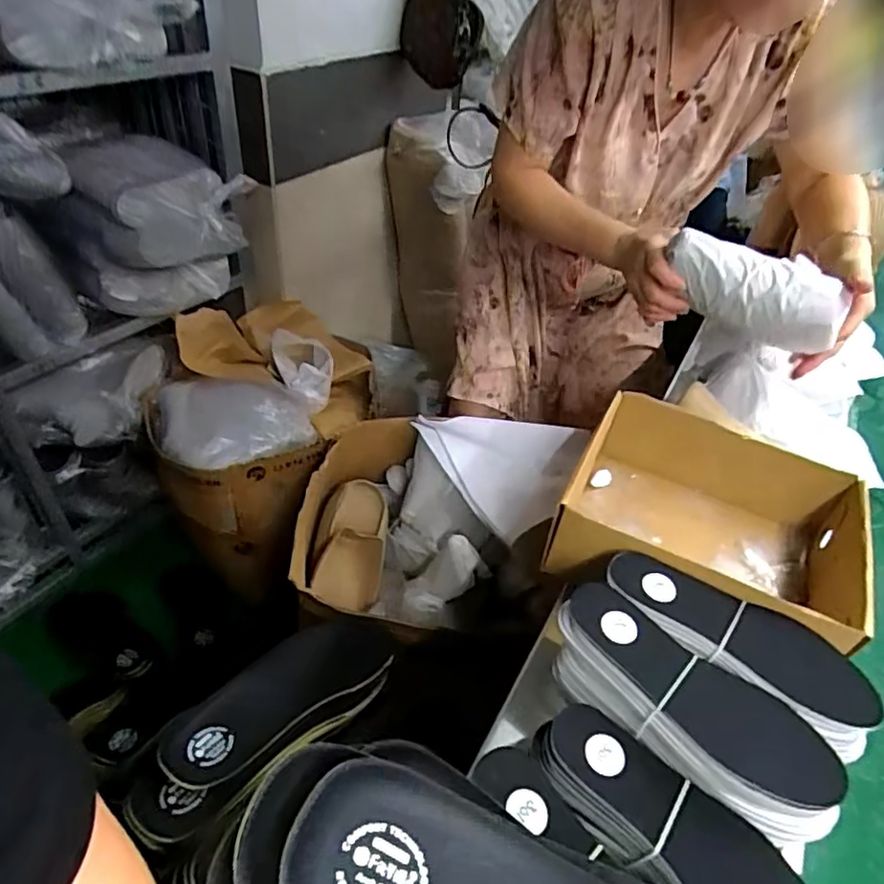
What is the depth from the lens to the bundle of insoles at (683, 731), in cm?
46.7
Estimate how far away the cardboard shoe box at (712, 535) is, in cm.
62.5
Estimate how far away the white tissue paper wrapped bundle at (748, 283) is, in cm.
68.9
